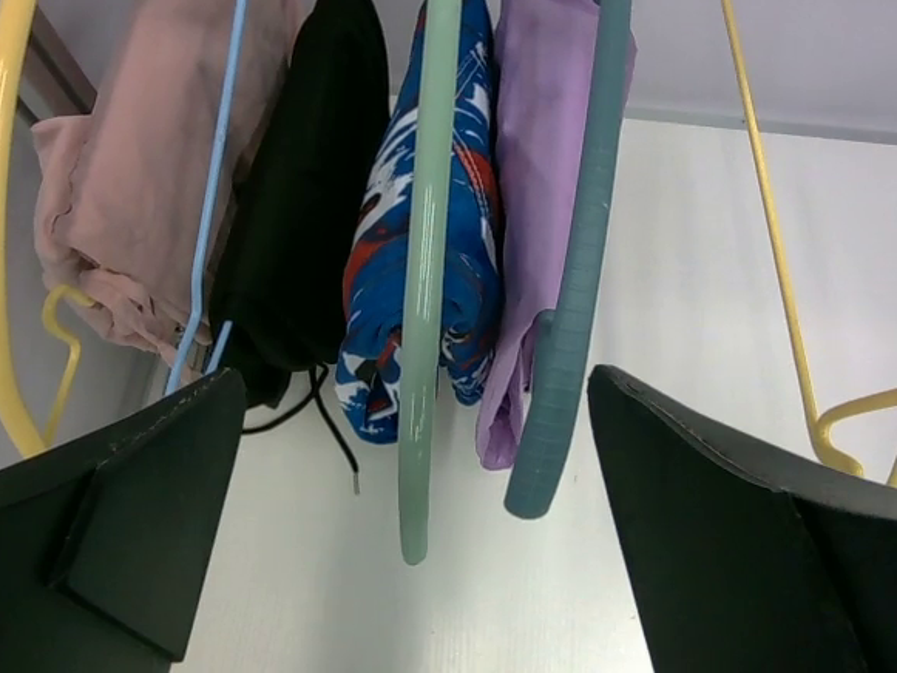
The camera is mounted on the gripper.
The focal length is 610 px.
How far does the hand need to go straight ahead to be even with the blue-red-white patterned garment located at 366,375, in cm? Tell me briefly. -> The blue-red-white patterned garment located at 366,375 is 11.5 centimeters ahead.
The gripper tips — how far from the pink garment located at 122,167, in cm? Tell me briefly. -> Around 23.6 centimeters to the pink garment located at 122,167.
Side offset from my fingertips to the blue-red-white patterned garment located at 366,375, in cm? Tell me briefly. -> 2.8 centimeters to the left, roughly.
